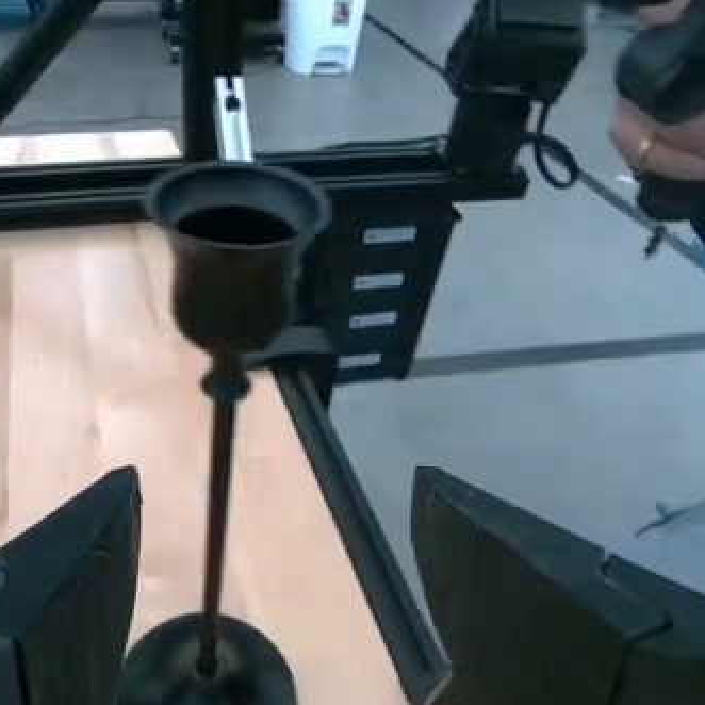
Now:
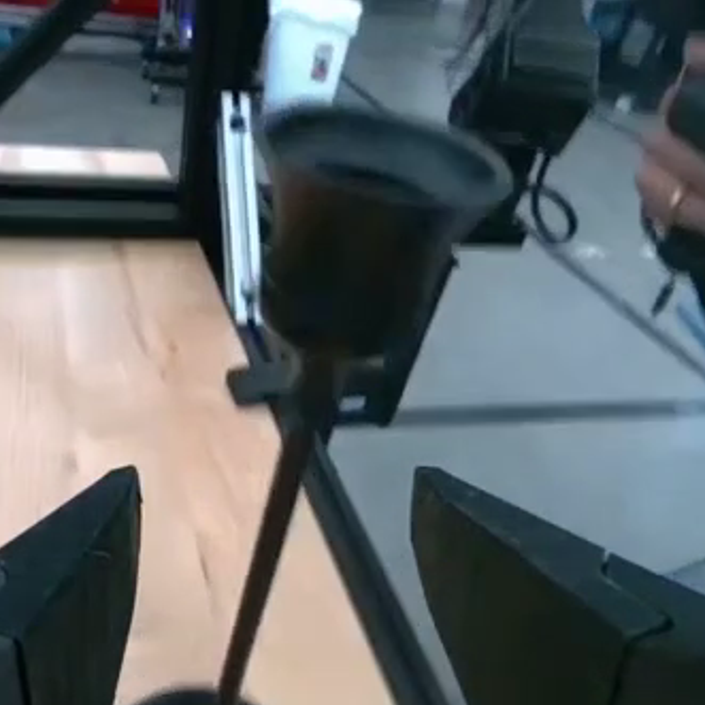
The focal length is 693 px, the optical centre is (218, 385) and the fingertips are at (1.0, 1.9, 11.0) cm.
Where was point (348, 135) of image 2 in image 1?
[219, 185]
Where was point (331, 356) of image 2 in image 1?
[234, 354]
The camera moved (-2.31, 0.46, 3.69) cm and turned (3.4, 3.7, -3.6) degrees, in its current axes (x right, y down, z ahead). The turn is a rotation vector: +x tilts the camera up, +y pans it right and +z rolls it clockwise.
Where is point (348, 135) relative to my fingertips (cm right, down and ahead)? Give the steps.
Match in image 1: (219, 185)
Lens distortion: small
Without the rotation = (219, 185) rotated by (-3.4, -3.7, 3.6) degrees = (186, 228)
Parallax in x = 186 - 348 = -162 px
Pixels from centre = 186 - 218 = -32 px
Depth = (focal length * move right - pixels from centre * move ahead) / parallax = (693 * (-2.31) - (-32) * 3.69) / (-162) = (-1600.83 - (-118.08)) / (-162) = -1482.75 / (-162) = 9.2 cm
Right of the camera = (x - centre x) * depth / focal length = (348 - 218) * 9.2 / 693 = 1.7 cm
Down from the camera = (y - centre y) * depth / focal length = (135 - 385) * 9.2 / 693 = -3.3 cm
Offset = (right, down, depth) - fingertips = (1.7, -3.3, 9.2) - (1.0, 1.9, 11.0) = (0.7, -5.2, -1.8) cm
Would the fingertips close on that exact spot? no
